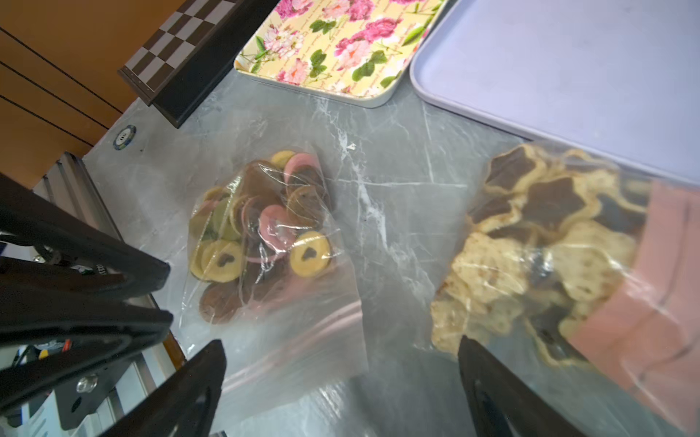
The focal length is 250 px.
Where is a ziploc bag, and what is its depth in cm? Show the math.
Position in the image: (574, 266)
Opposite edges: (563, 369), (630, 170)
Apparent size = sqrt((630 - 563)^2 + (369 - 170)^2) = 210 px
Physical size ≈ 9.0 cm
Depth = focal length * physical size / apparent size = 250 * 9.0 / 210 = 10.7 cm
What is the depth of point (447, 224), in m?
0.155
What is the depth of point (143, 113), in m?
0.365
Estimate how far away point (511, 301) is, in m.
0.112
